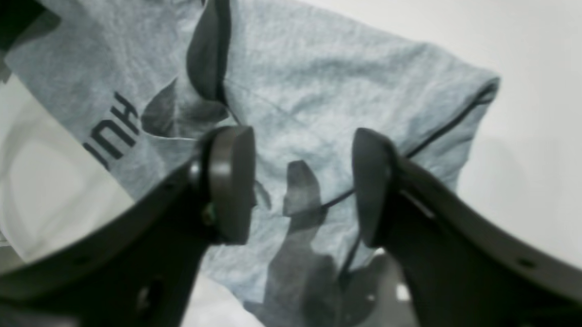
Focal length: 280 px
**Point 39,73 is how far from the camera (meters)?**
0.243

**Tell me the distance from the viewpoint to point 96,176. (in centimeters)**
24.5

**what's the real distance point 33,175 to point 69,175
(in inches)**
1.7

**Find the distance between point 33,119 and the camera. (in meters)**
0.265

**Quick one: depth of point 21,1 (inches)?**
9.8

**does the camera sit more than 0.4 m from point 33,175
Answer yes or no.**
No.

